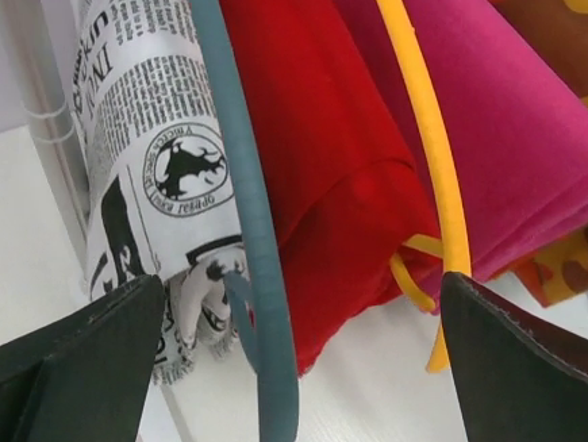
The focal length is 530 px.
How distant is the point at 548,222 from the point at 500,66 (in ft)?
0.323

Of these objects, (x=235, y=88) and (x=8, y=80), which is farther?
(x=8, y=80)

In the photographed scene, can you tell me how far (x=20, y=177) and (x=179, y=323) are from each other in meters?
0.344

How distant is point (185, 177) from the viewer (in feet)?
0.762

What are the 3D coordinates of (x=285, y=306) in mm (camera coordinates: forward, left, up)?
(173, 3, -28)

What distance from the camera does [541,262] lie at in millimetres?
467

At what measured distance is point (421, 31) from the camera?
347mm

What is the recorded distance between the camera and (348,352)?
523mm

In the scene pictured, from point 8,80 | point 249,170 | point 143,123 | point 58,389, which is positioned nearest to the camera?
point 58,389

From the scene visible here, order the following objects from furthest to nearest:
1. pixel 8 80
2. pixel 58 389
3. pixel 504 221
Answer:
pixel 8 80
pixel 504 221
pixel 58 389

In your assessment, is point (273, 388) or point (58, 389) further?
point (273, 388)

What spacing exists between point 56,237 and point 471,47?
411mm

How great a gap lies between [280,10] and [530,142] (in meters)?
0.163

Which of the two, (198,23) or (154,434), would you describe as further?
(154,434)

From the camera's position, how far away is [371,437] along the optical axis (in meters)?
0.490

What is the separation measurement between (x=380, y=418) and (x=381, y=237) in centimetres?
31.0

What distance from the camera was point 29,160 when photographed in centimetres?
54.9

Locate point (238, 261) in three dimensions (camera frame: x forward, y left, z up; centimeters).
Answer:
(22.6, 2.4, -1.7)

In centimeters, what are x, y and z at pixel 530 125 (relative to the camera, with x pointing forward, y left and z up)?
(30.6, -13.8, 5.6)

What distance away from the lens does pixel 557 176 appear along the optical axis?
11.88 inches

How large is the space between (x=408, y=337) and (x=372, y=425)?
9.8 cm

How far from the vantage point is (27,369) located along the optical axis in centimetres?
8.0

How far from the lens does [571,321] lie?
593mm
